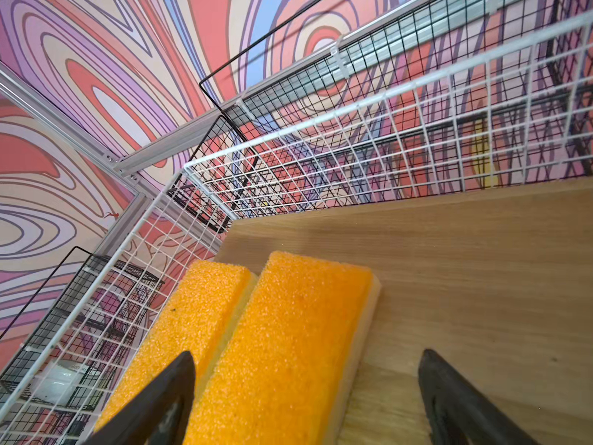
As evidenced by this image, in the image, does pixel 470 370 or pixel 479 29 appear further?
pixel 479 29

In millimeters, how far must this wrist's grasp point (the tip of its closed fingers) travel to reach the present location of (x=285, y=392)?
28

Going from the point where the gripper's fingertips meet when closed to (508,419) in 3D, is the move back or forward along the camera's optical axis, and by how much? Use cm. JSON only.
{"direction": "back", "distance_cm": 3.5}

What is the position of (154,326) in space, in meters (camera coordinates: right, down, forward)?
(-0.105, 0.072, 0.190)

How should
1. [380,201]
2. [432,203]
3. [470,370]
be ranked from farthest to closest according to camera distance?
[380,201]
[432,203]
[470,370]

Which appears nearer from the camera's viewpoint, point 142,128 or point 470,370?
point 470,370

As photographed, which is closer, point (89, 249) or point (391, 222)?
point (391, 222)

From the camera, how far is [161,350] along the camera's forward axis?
0.169 m

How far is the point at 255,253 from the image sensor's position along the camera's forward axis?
0.210 meters

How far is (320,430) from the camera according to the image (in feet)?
0.323

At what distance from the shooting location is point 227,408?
12.2 centimetres

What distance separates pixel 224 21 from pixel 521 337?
0.422 m

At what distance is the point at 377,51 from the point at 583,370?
10.71 inches

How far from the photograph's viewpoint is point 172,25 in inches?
14.16

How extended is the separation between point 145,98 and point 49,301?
1.449 ft

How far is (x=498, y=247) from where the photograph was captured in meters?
0.114

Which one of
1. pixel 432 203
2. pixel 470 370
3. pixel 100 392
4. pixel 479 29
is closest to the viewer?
pixel 470 370

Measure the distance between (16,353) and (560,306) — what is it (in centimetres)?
77.5

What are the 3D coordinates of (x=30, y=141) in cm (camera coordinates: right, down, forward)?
(-55.3, -15.7, 53.7)

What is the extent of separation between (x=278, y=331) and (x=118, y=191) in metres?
0.700

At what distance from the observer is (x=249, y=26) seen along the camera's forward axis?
0.330 metres

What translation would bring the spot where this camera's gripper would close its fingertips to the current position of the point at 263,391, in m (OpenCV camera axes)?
(-0.019, 0.023, 0.022)

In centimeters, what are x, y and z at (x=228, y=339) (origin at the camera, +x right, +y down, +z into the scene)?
(-4.2, 6.7, 15.5)

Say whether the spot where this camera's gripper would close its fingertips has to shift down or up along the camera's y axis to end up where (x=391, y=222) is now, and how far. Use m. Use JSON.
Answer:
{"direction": "up", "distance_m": 0.050}

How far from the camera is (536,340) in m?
0.090

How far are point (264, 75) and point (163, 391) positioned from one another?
0.382 meters

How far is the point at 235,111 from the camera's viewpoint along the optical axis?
365 mm
